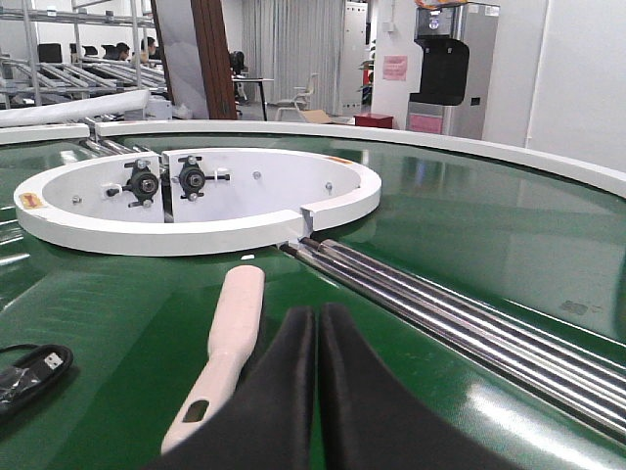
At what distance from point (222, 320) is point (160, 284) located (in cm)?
20.7

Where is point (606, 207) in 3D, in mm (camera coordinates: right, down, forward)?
(552, -21, 917)

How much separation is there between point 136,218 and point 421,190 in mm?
622

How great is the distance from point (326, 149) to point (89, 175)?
0.71 m

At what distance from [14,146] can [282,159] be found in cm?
76.7

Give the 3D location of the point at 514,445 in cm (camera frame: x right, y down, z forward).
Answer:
(14.1, 16.0, 34.3)

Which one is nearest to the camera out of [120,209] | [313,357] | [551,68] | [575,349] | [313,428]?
[313,357]

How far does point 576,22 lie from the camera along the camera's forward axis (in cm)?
312.5

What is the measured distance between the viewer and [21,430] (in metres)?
0.35

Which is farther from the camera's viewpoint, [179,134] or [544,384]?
[179,134]

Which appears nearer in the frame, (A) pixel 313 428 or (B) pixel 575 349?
(A) pixel 313 428

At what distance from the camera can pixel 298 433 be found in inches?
2.63

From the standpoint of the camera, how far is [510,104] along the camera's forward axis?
3.55m

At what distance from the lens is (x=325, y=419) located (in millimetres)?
106

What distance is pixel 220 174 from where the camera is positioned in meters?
1.16

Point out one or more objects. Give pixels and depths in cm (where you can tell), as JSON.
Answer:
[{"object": "black cable", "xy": [25, 377]}, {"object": "broom", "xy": [230, 339], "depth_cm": 35.4}]

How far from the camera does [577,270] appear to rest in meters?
0.64

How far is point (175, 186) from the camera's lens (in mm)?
1130
